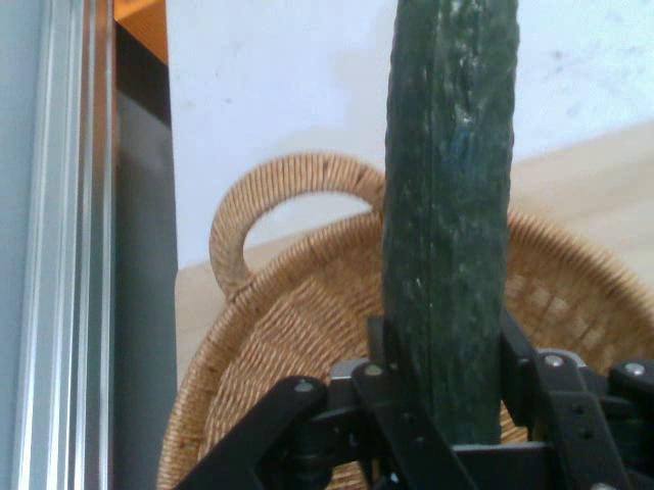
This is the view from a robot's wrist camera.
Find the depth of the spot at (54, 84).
22.6 inches

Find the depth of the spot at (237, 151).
18.8 inches

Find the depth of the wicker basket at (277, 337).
14.0 inches

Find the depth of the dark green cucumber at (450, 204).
5.8 inches

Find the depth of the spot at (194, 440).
13.0 inches

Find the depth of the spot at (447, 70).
5.8 inches

